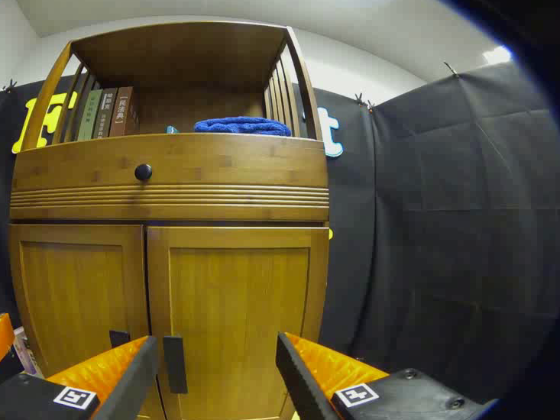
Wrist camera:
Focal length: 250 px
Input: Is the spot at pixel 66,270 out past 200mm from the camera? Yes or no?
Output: yes
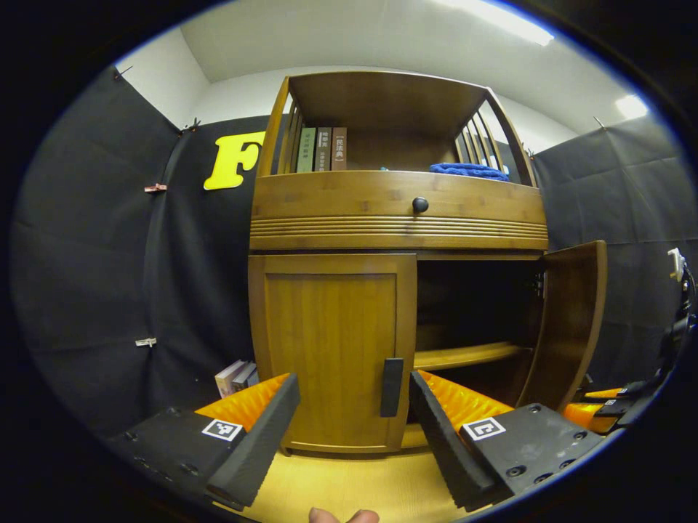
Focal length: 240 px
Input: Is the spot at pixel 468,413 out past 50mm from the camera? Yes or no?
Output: yes
